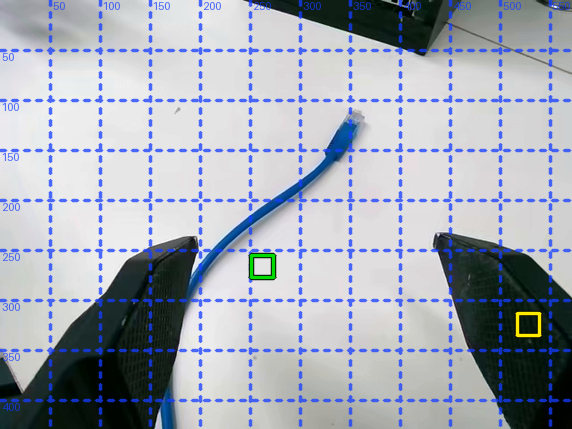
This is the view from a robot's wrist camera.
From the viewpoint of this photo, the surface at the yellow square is 6.5 cm away.
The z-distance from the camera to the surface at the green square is 18.5 cm.
